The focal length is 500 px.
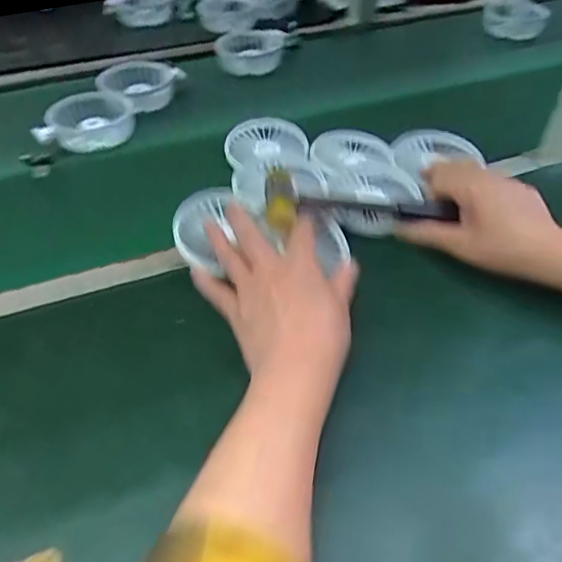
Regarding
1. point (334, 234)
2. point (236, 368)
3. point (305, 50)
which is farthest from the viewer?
point (305, 50)

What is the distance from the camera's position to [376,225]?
418 mm

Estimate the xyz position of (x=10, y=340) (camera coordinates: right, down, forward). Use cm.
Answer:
(-19.0, 4.2, 35.3)

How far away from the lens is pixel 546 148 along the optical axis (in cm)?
54.4

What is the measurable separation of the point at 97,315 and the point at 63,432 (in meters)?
0.089

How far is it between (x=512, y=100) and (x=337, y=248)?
1.791 feet

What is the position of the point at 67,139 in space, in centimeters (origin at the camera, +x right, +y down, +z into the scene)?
(-22.1, -14.6, 52.3)

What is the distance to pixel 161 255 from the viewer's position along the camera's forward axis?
1.413 ft

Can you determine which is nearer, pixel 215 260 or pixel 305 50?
pixel 215 260

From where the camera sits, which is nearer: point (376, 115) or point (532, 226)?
point (532, 226)

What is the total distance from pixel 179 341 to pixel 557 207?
1.238ft

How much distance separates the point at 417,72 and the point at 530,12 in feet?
0.659

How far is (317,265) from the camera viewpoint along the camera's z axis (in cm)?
34.3

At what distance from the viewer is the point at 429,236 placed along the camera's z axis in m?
0.415

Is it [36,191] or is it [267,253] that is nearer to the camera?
[267,253]

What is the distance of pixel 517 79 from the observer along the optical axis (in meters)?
0.710

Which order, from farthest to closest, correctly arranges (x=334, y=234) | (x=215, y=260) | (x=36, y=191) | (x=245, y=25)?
1. (x=245, y=25)
2. (x=36, y=191)
3. (x=334, y=234)
4. (x=215, y=260)

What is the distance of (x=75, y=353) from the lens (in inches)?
13.72

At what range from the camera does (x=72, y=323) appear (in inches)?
14.36

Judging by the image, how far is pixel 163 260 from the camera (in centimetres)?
43.0

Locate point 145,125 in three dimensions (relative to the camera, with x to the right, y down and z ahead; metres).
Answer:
(-0.146, -0.167, 0.544)

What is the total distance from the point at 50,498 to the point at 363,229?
29.4 centimetres

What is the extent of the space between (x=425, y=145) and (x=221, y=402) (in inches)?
13.03
